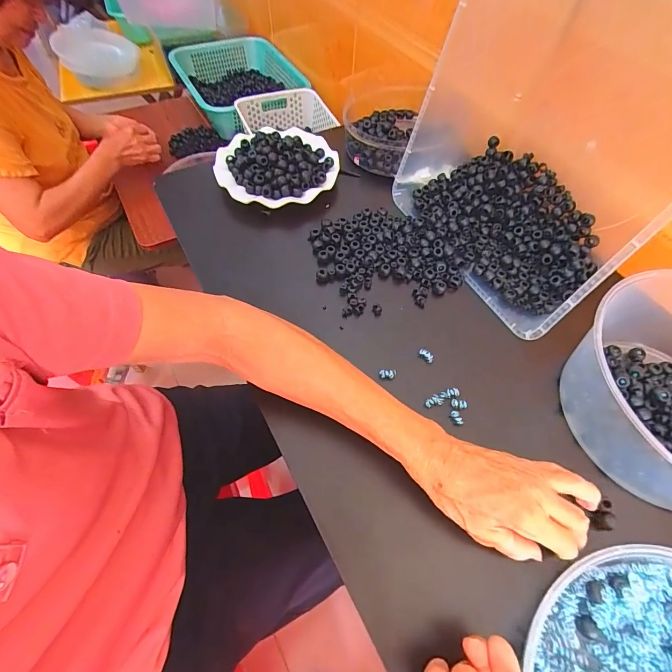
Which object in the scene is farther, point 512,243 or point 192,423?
point 192,423

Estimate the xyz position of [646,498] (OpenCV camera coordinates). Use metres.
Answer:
(0.289, 0.152, 0.329)

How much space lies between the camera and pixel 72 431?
268mm

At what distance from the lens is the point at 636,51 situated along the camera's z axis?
34.8 cm

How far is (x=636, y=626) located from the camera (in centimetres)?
26.7

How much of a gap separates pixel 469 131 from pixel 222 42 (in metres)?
0.826

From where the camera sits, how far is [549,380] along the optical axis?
39.0 cm

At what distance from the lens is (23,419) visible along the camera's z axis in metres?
0.214

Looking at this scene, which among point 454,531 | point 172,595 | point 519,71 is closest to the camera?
point 454,531

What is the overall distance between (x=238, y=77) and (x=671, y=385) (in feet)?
4.670

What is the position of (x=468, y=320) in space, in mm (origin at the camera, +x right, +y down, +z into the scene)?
(163, -19, 433)

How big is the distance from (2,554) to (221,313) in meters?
0.201

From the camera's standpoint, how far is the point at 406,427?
11.86 inches

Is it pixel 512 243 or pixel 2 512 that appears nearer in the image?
pixel 2 512

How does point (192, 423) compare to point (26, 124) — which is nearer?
point (192, 423)

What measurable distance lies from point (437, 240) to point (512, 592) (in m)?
0.392

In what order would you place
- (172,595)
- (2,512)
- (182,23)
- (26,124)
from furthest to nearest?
(182,23), (26,124), (172,595), (2,512)

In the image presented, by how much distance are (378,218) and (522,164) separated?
8.14 inches

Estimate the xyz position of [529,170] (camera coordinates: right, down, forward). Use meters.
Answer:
(0.264, -0.226, 0.482)

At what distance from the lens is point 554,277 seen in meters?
0.441

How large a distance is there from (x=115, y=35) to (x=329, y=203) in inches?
62.45

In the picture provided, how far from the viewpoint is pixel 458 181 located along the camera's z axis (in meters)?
0.524

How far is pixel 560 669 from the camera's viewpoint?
0.832 ft
